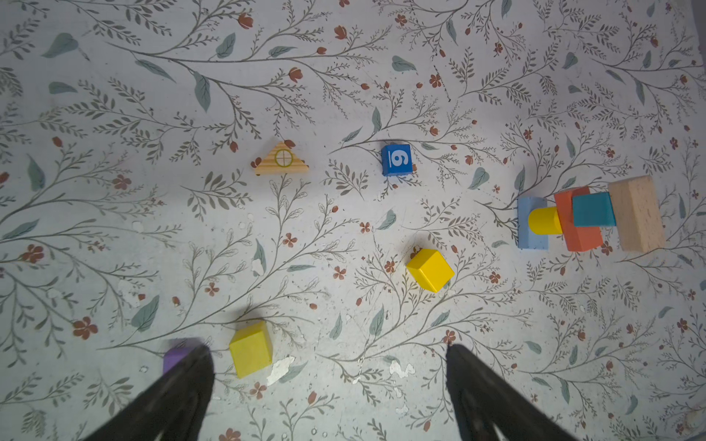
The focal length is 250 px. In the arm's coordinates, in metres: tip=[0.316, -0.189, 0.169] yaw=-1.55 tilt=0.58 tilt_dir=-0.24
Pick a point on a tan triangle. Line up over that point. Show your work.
Tan triangle: at (278, 164)
Where the gripper would land: (303, 286)
Gap right in the picture ≈ -0.028 m
Gap up in the picture ≈ 0.117 m
Picture right, in the arm's axes = (cos(yaw), sin(yaw)) = (cos(-1.55), sin(-1.55)) = (0.021, -1.000)
Picture up, in the arm's axes = (-sin(yaw), cos(yaw)) = (1.000, 0.021)
Move = gap right × picture right + gap up × picture up = -0.028 × (0.021, -1.000) + 0.117 × (1.000, 0.021) = (0.116, 0.030) m
New position = tip + move = (0.316, -0.189) + (0.116, 0.030) = (0.432, -0.159) m
Distance to move = √(0.116² + 0.030²) = 0.120 m
Lined up already (within 0.02 m)? 0.120 ≥ 0.02, so no
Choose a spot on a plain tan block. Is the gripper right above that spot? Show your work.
Plain tan block: at (626, 192)
Where the gripper would land: (303, 286)
Gap right in the picture ≈ 0.270 m
Gap up in the picture ≈ 0.081 m
Picture right, in the arm's axes = (cos(yaw), sin(yaw)) = (cos(-1.55), sin(-1.55)) = (0.021, -1.000)
Picture up, in the arm's axes = (-sin(yaw), cos(yaw)) = (1.000, 0.021)
Move = gap right × picture right + gap up × picture up = 0.270 × (0.021, -1.000) + 0.081 × (1.000, 0.021) = (0.087, -0.268) m
New position = tip + move = (0.316, -0.189) + (0.087, -0.268) = (0.403, -0.457) m
Distance to move = √(0.087² + (-0.268)²) = 0.282 m
Lined up (within 0.02 m)? 0.282 ≥ 0.02, so no
